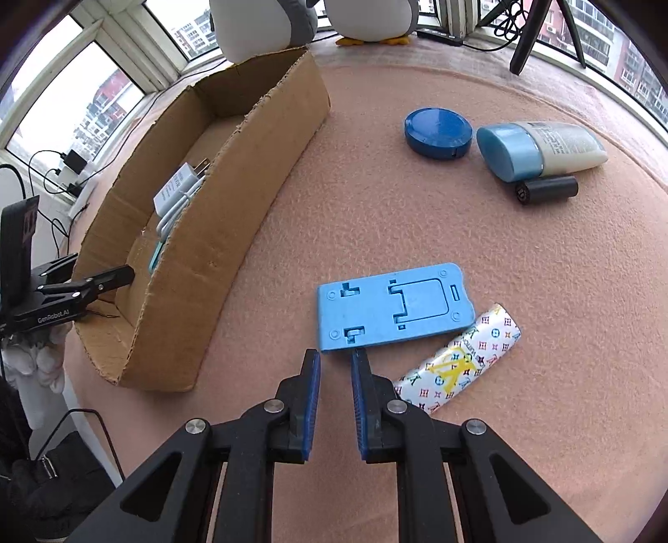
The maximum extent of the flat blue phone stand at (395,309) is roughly 2.9 inches.
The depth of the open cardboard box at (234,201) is 5.0 inches.
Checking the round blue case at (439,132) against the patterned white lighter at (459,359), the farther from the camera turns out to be the round blue case.
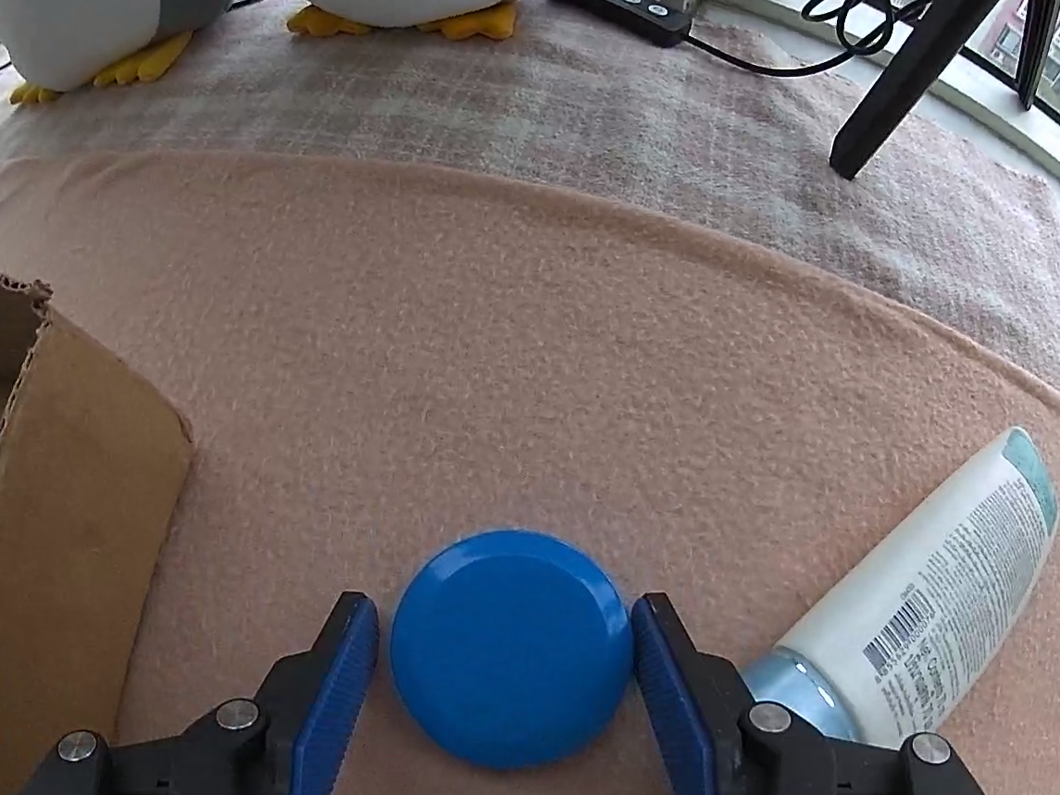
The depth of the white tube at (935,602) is 3.7 inches.
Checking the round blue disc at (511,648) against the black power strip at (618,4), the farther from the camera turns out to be the black power strip.
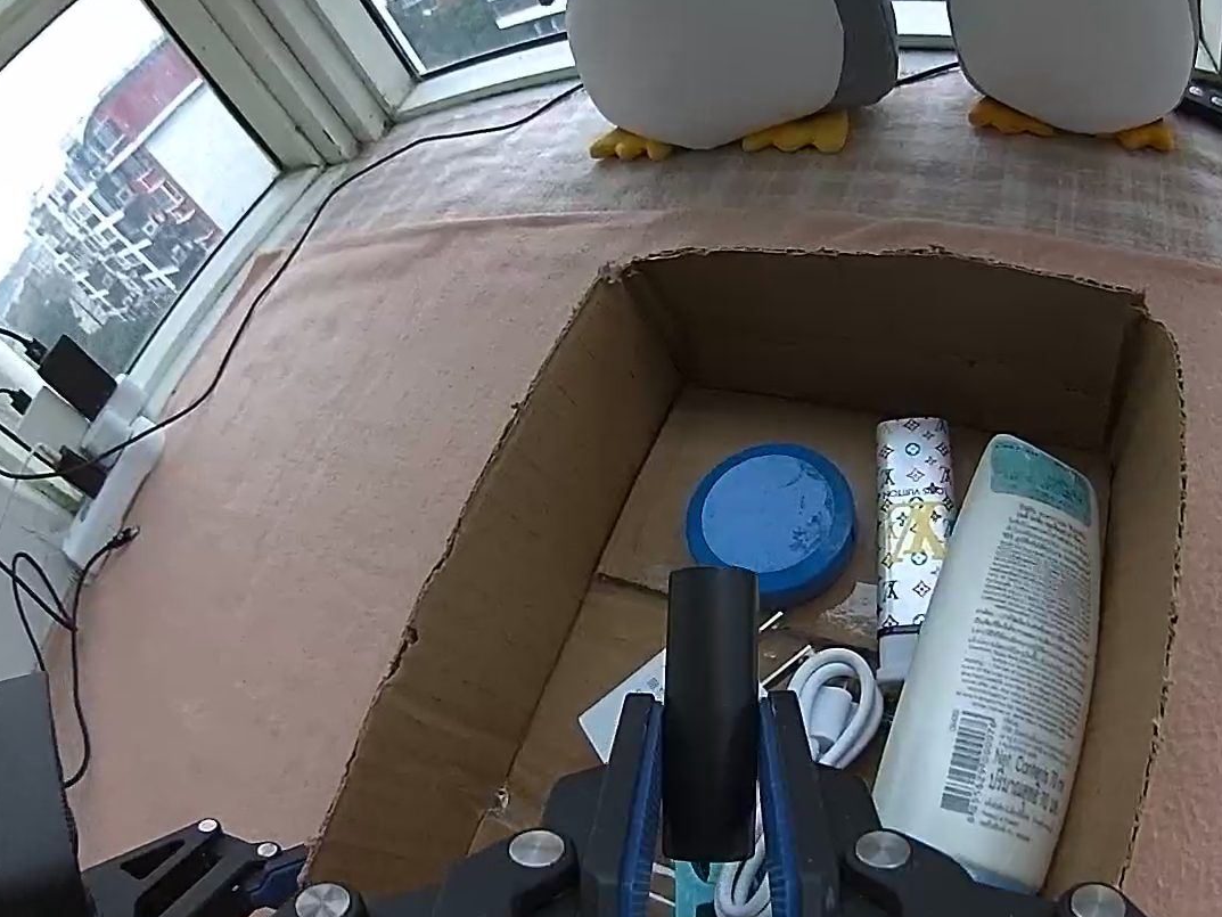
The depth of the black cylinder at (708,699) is 4.4 inches.
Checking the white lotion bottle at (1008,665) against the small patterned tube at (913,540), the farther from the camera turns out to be the small patterned tube.
